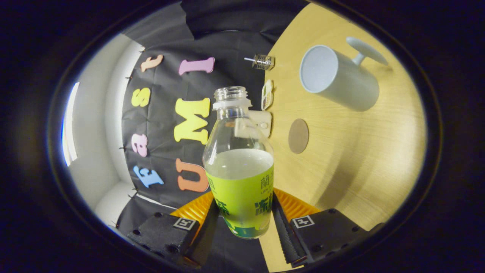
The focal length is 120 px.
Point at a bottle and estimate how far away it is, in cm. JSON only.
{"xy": [238, 151], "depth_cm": 8.1}
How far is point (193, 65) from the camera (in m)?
0.672
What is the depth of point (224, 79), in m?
0.706
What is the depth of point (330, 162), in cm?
16.3
